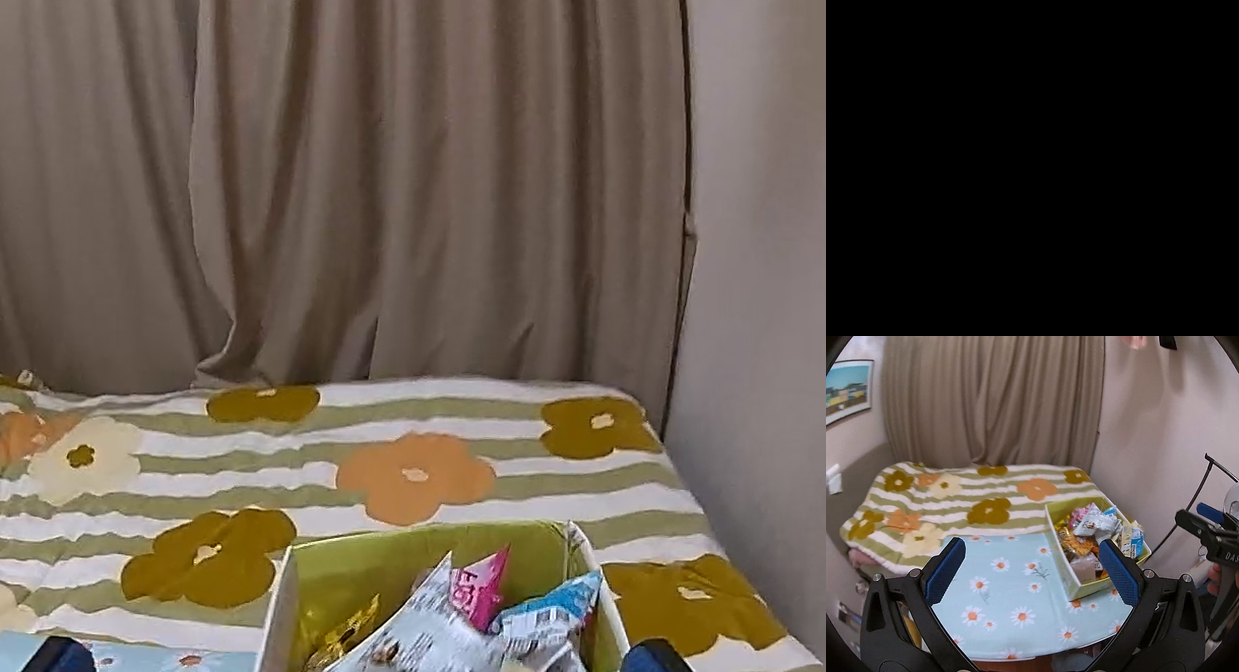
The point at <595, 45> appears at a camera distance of 131 cm.
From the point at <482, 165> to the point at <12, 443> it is 130 cm.
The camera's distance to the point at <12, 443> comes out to 127 cm.
